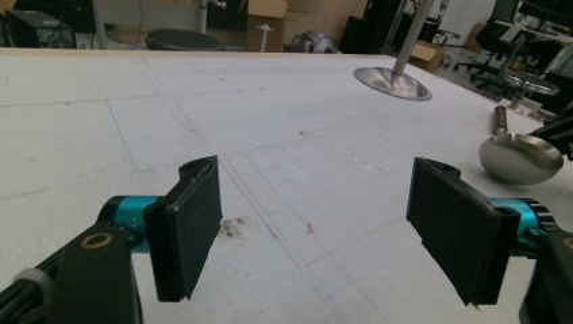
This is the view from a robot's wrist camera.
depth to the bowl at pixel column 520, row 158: 296 mm.
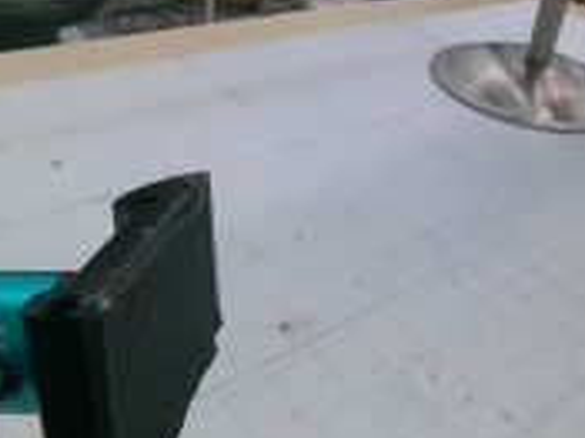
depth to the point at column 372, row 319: 294 mm.
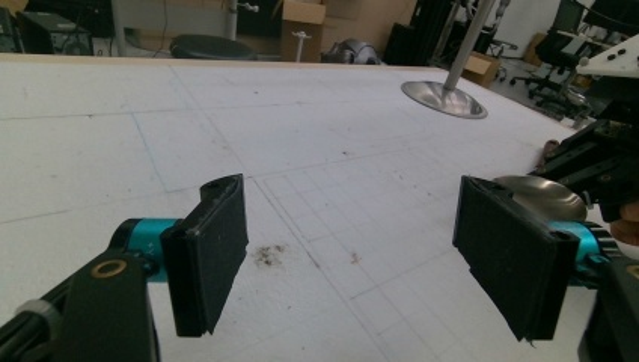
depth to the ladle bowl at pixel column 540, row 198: 220 mm.
